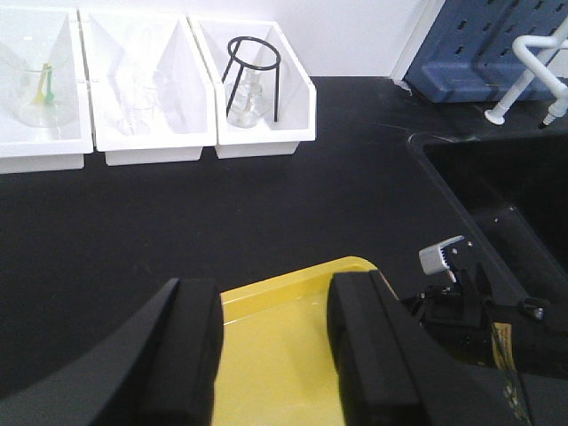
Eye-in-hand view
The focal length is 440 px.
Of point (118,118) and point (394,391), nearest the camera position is point (394,391).
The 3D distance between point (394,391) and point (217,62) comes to 66.5 centimetres.
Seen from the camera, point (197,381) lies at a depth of 8.1 centimetres.
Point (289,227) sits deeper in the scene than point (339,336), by 50.7 centimetres.
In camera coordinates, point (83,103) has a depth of 52.0 centimetres.
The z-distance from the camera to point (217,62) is 68.5 centimetres.
